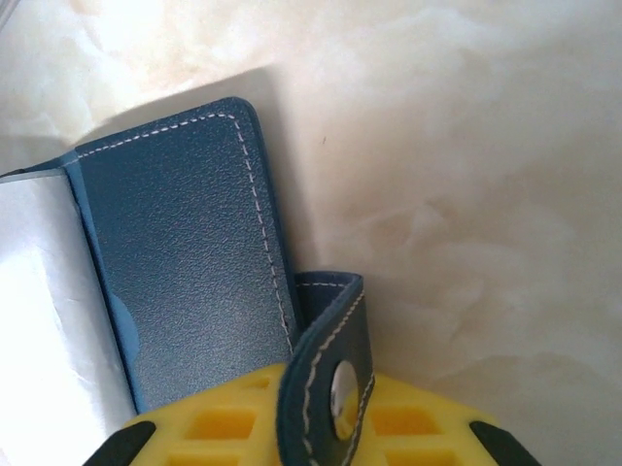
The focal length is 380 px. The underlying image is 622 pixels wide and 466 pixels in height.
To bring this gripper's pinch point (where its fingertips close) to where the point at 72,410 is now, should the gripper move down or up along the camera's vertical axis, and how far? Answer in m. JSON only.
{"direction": "down", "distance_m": 0.019}

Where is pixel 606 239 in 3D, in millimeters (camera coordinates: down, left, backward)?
(0, -48, -61)

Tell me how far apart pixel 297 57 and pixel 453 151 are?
0.121 feet

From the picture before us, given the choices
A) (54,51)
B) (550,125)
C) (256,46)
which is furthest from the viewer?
(54,51)

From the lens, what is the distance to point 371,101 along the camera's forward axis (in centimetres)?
7.3

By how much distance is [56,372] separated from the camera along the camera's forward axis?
11.5 centimetres

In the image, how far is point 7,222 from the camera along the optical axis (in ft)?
0.355

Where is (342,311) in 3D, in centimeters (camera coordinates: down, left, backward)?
(1.3, -0.5, -6.6)

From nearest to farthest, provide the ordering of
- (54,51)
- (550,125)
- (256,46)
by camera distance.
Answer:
(550,125) → (256,46) → (54,51)

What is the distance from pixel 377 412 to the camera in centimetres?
7.0

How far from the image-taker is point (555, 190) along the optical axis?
0.063 meters

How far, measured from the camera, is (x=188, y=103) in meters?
0.094

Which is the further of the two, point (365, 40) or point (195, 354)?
point (195, 354)

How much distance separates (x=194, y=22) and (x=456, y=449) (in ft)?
0.328

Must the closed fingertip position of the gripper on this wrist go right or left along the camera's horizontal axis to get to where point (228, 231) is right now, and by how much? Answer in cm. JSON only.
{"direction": "left", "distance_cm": 1.9}

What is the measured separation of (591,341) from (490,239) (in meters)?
0.024

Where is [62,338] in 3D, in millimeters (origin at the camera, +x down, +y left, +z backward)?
(30, 73, -111)

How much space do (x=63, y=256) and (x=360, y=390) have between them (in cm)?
9.1

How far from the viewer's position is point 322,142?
80 millimetres

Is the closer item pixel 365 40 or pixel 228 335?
pixel 365 40

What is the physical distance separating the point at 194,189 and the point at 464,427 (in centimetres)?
7.2

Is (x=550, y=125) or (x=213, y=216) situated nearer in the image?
(x=550, y=125)

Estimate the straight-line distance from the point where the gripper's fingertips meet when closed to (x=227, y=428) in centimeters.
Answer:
2.7

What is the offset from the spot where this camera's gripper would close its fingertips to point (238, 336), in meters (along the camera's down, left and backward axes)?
(-0.011, 0.018, 0.000)

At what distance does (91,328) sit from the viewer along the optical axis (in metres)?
0.112

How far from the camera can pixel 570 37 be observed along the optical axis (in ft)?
0.188

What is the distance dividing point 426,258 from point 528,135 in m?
0.028
